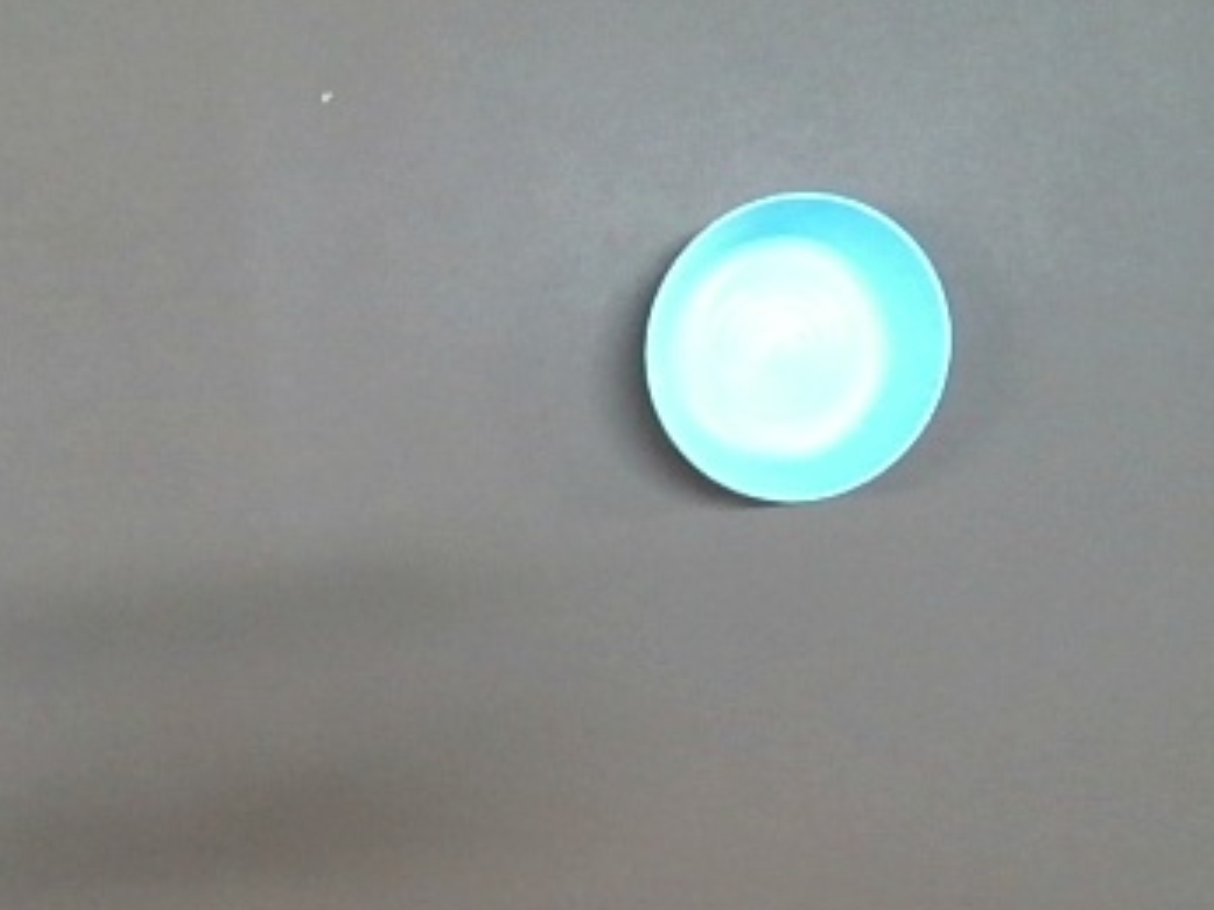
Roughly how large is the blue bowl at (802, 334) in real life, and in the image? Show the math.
Real span ≈ 12.4 cm
Opposite edges: (797, 194), (797, 502)
Span in the image = 502 − 194 = 308 px
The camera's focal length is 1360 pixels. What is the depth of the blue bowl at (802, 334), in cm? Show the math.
Distance = focal length × real span / span in the image = 1360 × 12.4 / 308 = 54.8 cm
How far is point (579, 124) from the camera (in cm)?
55.9
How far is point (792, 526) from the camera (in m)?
0.59
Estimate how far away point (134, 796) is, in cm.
63.2
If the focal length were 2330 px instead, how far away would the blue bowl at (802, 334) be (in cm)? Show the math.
Distance = focal length × real span / span in the image = 2330 × 12.4 / 308 = 93.8 cm
